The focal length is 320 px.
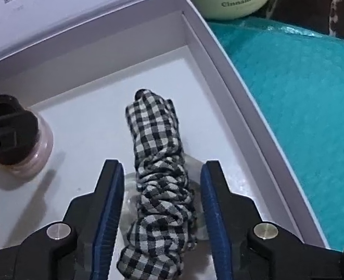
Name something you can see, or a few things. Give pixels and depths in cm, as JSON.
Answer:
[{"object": "open white box", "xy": [252, 104], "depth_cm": 14.3}, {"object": "black-and-white checked scrunchie", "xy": [161, 188], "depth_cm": 12.4}]

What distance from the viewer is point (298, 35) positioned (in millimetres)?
214

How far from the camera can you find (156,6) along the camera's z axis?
198 mm

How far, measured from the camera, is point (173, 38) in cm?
22.6

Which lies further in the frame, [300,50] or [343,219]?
[300,50]

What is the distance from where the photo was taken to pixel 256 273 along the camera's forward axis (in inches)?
2.91

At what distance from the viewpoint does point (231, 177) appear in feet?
0.60

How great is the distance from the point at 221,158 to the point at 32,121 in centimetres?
12.4

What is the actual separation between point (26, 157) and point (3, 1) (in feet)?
0.36

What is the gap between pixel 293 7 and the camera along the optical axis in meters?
0.25

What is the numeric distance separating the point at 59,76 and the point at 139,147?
0.12 m

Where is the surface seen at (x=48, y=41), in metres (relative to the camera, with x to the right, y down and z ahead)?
(-0.082, -0.063, 0.193)

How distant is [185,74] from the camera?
22.3 centimetres

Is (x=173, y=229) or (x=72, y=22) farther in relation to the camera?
(x=72, y=22)

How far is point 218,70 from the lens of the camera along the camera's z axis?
17.7 centimetres

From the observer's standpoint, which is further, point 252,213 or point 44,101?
point 44,101

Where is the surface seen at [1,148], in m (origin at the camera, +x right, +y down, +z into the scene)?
(-0.102, 0.008, 0.175)

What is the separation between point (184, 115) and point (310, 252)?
142mm
